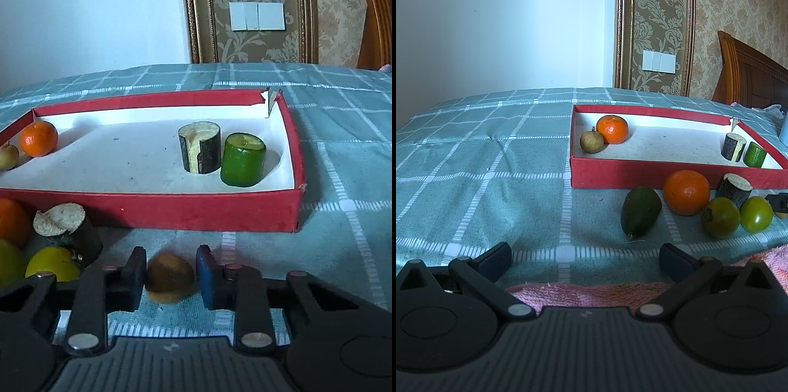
### How much distance separates the camera from the small brown fruit at <6, 156>, in meters?
0.271 metres.

### Hey, which is nearer the camera, the loose brown fruit at <170, 276> or the tangerine at <39, 138>?
The loose brown fruit.

### How far apart, point to point, are pixel <234, 136> and the loose brown fruit at <170, 276>, in meters?
0.141 metres.

### For my depth test, please say which of the red box at <122, 211> and pixel <322, 83> is the farther object.
Pixel <322, 83>.

### Estimate the camera's range to pixel <255, 16>. [meters]
0.756 metres.

### What distance separates pixel <368, 227> from the camera, in meters?
0.184 metres.

